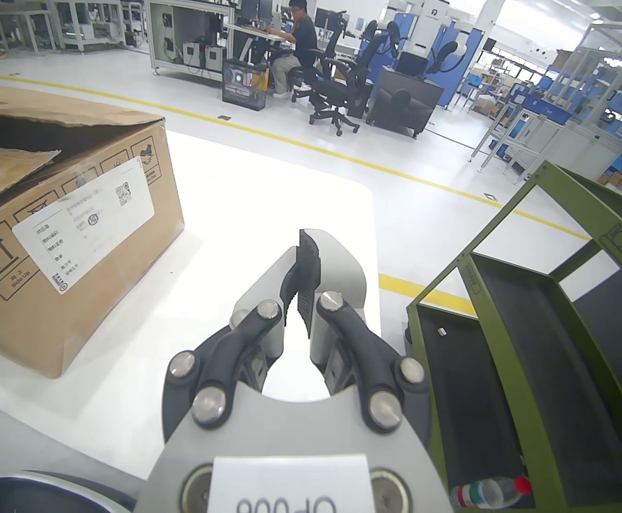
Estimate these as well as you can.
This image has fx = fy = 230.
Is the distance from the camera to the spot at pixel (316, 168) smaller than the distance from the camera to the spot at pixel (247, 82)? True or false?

true

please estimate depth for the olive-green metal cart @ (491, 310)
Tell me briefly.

Seen from the camera, the olive-green metal cart @ (491, 310) lies at a depth of 1.9 feet.

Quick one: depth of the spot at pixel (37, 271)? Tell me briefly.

The camera is separated from the spot at pixel (37, 271) by 0.5 feet.

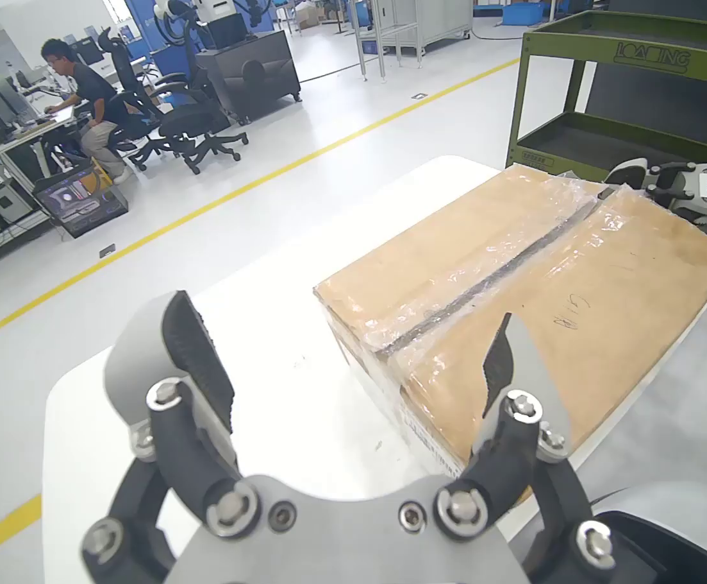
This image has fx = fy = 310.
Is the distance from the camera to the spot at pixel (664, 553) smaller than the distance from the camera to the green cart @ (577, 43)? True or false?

true

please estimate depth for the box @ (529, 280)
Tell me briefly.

Seen from the camera, the box @ (529, 280) lies at a depth of 0.8 feet.

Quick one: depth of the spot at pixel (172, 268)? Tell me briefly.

The camera is separated from the spot at pixel (172, 268) by 5.8 feet.

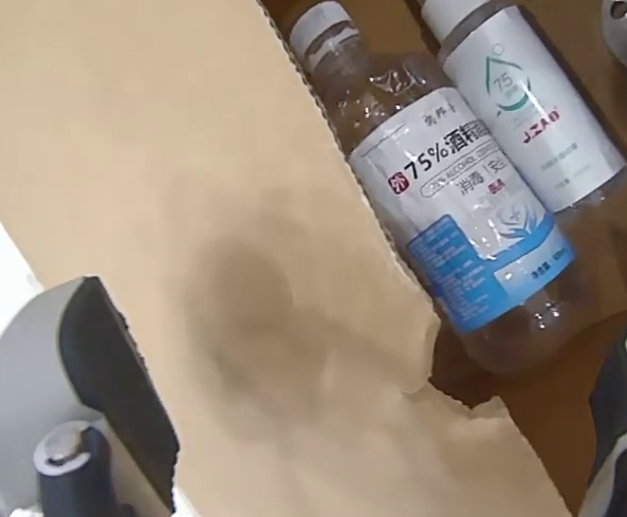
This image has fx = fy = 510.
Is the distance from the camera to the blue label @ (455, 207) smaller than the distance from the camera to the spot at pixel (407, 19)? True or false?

true

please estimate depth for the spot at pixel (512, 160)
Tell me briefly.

Seen from the camera, the spot at pixel (512, 160) lies at a depth of 0.7 feet.

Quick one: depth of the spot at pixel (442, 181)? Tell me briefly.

The camera is separated from the spot at pixel (442, 181) by 0.7 feet.

